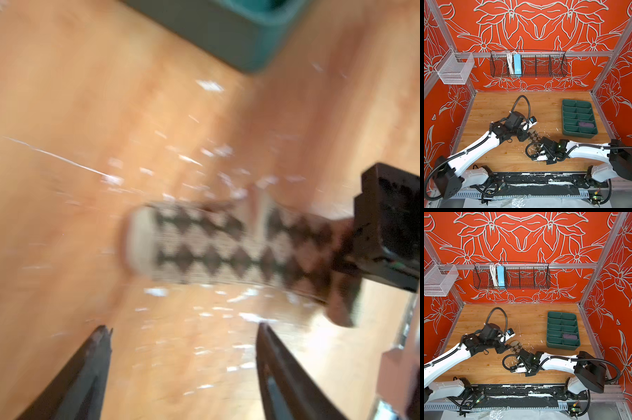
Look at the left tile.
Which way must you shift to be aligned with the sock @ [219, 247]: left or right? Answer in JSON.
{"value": "right"}
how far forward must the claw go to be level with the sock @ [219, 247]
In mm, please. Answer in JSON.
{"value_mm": 150}
